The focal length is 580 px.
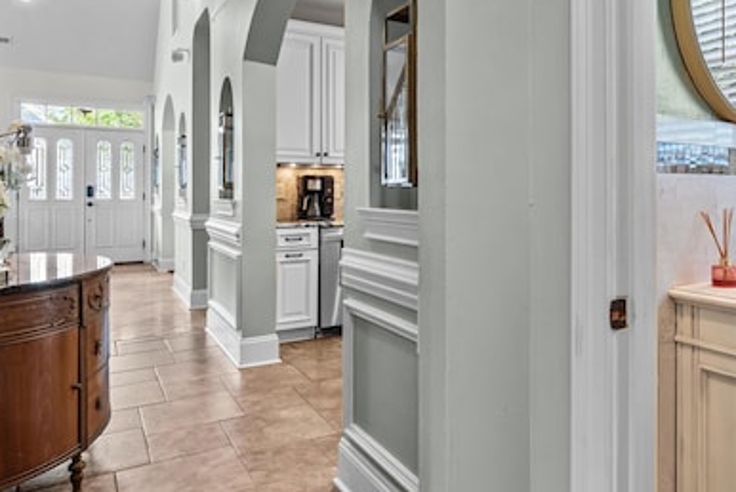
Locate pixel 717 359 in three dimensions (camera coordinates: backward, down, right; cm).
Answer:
(-145, 31, 94)

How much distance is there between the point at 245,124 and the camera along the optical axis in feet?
13.9

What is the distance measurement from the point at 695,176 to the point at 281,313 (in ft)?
11.9

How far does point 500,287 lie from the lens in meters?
1.25

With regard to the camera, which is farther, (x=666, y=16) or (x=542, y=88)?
(x=666, y=16)

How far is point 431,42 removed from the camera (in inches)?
47.4

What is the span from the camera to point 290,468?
2639 millimetres

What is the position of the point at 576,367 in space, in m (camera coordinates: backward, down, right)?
(-1.17, 0.25, 0.44)

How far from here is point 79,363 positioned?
2.47m

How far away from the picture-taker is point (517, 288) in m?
1.27

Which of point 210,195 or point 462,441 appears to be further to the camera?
point 210,195

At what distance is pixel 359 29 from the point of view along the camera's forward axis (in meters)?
2.31

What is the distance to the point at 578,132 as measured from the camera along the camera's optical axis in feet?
3.72

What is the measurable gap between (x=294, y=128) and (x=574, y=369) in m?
4.38

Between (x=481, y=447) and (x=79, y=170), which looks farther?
(x=79, y=170)

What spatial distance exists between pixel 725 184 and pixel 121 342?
451 centimetres

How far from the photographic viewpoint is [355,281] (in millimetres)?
2291

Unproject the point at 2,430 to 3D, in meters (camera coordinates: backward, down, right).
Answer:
(-2.23, 0.62, -1.21)

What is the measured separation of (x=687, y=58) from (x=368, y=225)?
122cm

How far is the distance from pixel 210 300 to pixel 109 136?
19.4 ft

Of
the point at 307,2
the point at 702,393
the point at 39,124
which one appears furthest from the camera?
the point at 39,124

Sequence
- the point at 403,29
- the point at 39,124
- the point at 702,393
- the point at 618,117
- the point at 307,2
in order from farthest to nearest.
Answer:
the point at 39,124 > the point at 307,2 > the point at 403,29 > the point at 702,393 > the point at 618,117

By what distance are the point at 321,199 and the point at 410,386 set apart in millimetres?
3758
